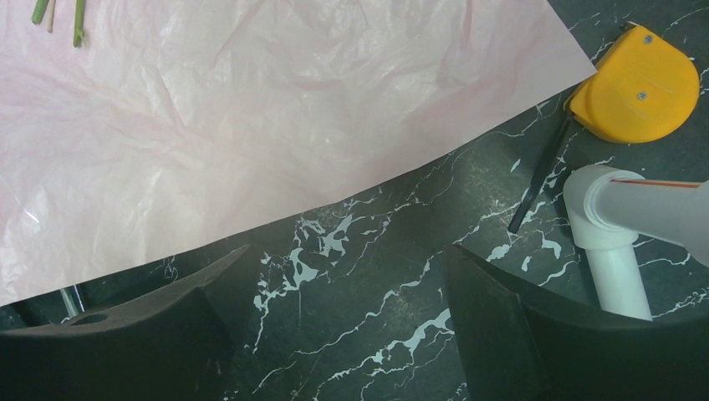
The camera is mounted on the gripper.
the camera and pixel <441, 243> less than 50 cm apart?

yep

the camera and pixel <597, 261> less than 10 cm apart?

nope

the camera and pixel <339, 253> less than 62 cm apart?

yep

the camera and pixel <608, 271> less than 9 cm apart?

nope

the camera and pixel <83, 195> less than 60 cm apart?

yep

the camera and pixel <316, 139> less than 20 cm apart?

nope

